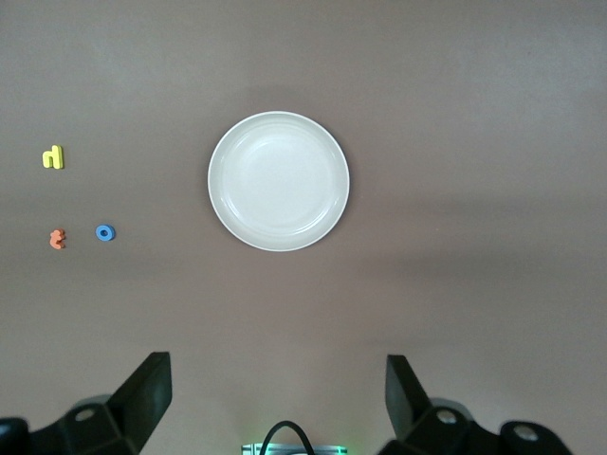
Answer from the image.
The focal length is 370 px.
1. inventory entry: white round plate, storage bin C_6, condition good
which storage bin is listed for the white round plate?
the white round plate is listed in storage bin C_6.
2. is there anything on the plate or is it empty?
it's empty
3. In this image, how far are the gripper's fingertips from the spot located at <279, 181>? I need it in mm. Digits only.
395
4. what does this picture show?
a round white plate on a plain greyish surface with three small colorful pieces to its left and dark gripper parts at the bottom edge.
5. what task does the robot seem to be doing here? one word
sorting
